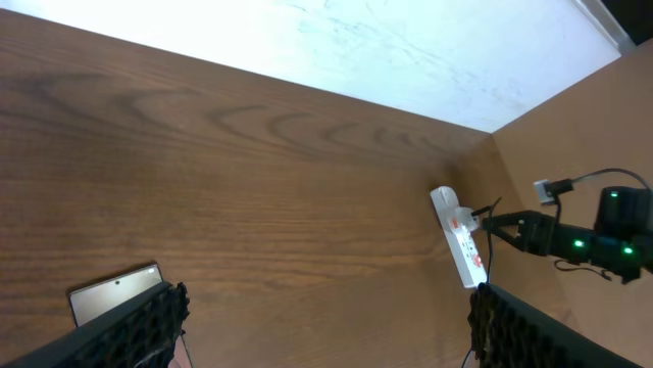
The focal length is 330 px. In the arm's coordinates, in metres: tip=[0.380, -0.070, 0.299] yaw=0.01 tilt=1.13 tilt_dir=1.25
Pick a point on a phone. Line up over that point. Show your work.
Phone: pixel (96, 297)
Spot straight below the gripper: (140, 365)
Offset right in the image ≈ -0.054 m
Offset up in the image ≈ 0.052 m
Image right, in the arm's axes = (cos(yaw), sin(yaw)) = (cos(0.01), sin(0.01)) = (1.000, 0.010)
Image up, in the arm's axes = (-sin(yaw), cos(yaw)) = (-0.010, 1.000)
Move = offset right × image right + offset up × image up = -0.054 × (1.000, 0.010) + 0.052 × (-0.010, 1.000) = (-0.055, 0.051) m
New position = tip + move = (0.380, -0.070) + (-0.055, 0.051) = (0.325, -0.019) m
Length of the move = √((-0.055)² + 0.051²) = 0.075 m
Lined up before moving (within 0.02 m)? 0.075 ≥ 0.02, so no
